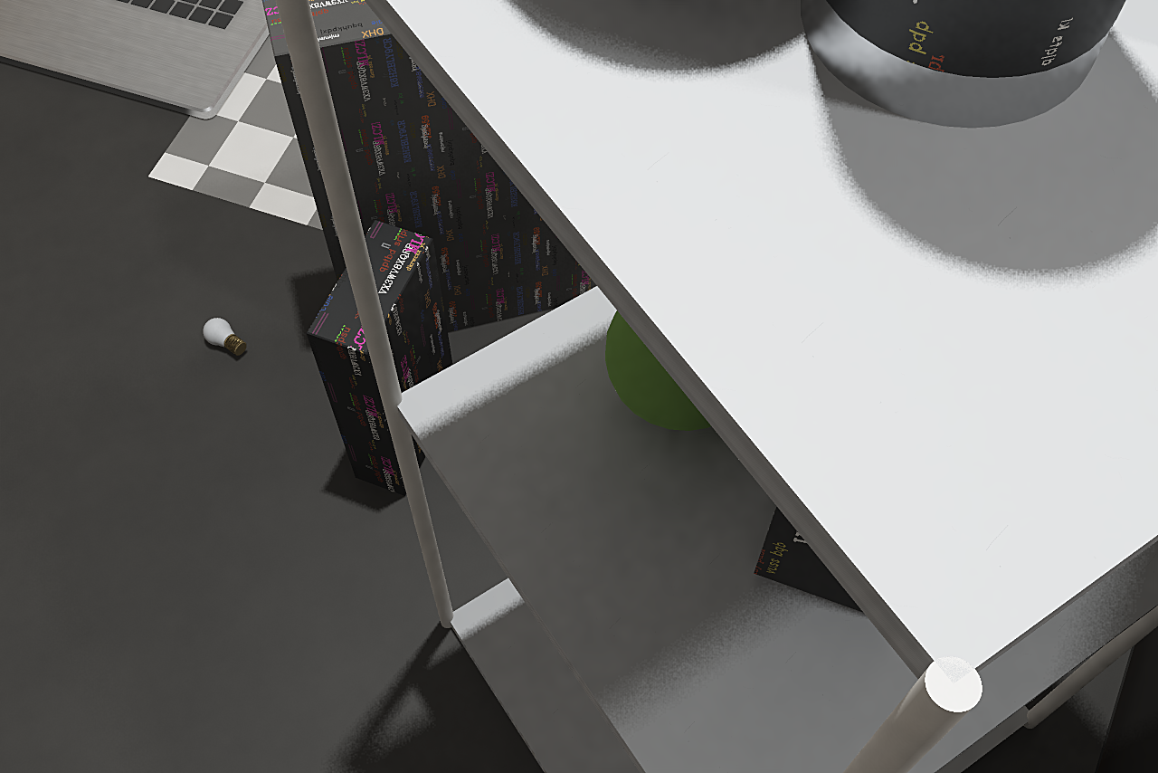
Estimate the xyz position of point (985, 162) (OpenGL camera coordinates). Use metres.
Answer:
(0.086, 0.047, -0.260)

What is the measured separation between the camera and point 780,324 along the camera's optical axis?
0.786 feet

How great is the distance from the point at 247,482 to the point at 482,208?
0.837 feet

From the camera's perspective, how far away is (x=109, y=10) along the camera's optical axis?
1083 mm

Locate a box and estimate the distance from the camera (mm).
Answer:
(409, 340), 761 mm

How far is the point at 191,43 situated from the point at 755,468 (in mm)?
960

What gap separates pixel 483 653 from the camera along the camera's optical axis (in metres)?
0.795

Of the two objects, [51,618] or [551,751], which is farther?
[51,618]

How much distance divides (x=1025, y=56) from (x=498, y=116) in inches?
4.28

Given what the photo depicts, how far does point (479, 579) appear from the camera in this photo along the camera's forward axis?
0.832 m

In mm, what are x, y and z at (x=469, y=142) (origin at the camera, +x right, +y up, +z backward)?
(-67, 150, -760)

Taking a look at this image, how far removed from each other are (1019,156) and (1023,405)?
0.061 m

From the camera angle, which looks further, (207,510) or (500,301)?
(500,301)

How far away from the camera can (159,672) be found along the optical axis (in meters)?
0.798

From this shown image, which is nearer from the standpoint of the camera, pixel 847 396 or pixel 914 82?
pixel 847 396

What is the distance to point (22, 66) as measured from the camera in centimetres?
106.0

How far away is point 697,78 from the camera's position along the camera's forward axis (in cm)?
27.2

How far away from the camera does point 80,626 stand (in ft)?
2.670
